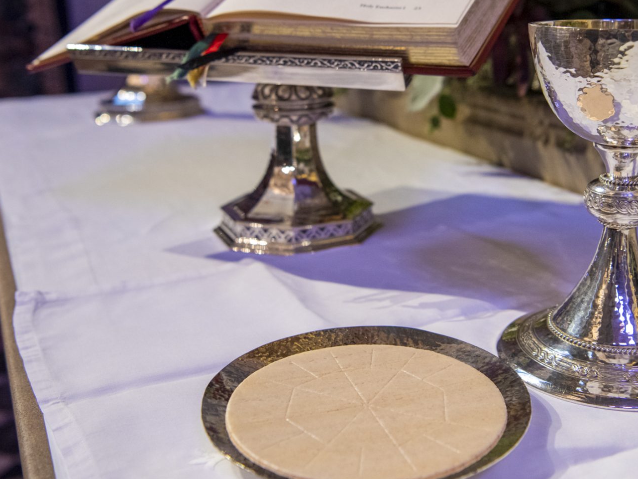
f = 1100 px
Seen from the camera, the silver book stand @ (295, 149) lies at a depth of 78.6 cm.
